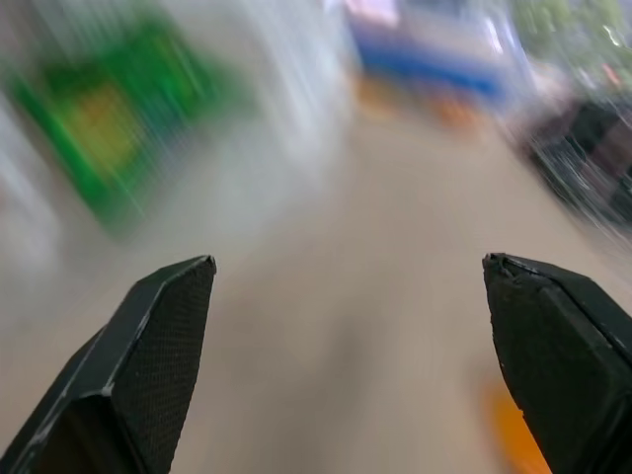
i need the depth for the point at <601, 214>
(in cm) about 32 cm
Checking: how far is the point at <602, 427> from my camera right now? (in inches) about 2 in
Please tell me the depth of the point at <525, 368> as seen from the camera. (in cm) about 8 cm
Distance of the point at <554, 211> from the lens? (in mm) about 348 mm
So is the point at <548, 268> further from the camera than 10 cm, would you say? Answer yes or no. no
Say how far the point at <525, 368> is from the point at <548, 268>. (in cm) about 2 cm
